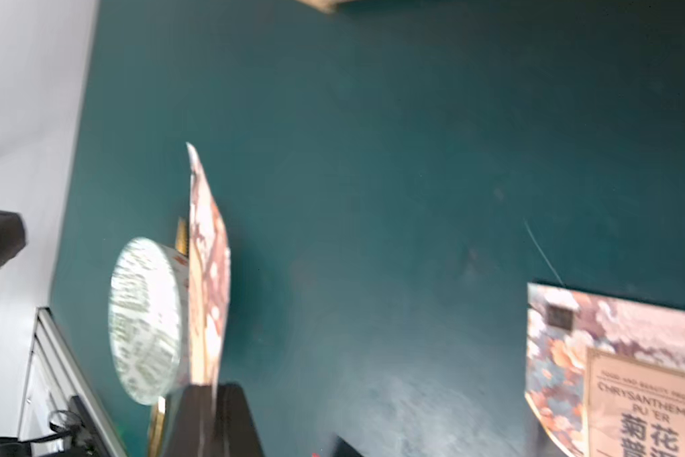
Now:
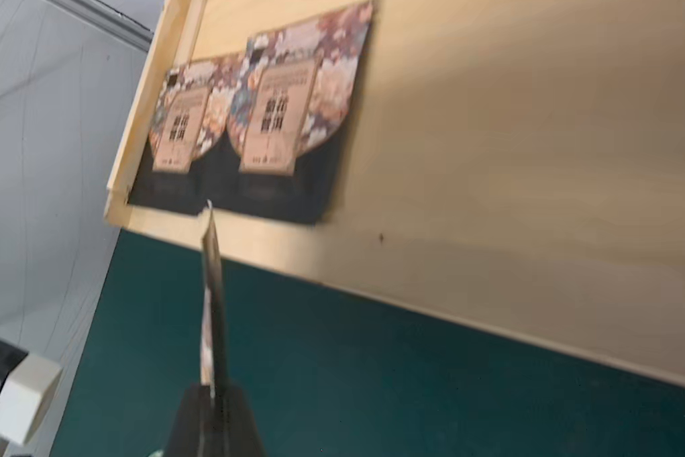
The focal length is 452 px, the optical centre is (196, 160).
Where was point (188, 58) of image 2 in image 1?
out of view
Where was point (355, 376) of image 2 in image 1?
[364, 101]
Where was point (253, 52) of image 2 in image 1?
out of view
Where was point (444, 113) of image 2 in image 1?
out of view
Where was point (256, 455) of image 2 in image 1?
on the gripper
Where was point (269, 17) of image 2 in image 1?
out of view
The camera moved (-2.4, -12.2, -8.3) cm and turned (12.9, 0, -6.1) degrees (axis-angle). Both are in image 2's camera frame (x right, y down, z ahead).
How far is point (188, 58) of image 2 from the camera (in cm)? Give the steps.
In image 1: out of view, so can't triangulate
Depth by eye ≈ 29.7 cm
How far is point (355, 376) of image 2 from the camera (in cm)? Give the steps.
In image 1: (364, 101)
Lens distortion: small, but non-square pixels can throw off triangulation
Depth by eye ≈ 36.3 cm
